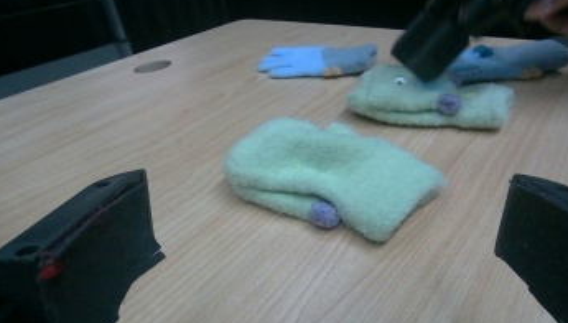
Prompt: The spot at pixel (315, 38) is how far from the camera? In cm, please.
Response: I'd estimate 50.4 cm.

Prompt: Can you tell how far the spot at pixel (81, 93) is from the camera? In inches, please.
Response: Looks like 16.5 in.

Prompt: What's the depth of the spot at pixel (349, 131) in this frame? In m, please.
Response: That's 0.235 m.

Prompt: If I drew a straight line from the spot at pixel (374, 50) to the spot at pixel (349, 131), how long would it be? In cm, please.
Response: About 18.4 cm.

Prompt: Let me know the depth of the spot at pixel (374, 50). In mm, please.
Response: 381 mm from the camera.

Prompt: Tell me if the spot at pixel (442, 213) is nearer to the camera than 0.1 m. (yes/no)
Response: no

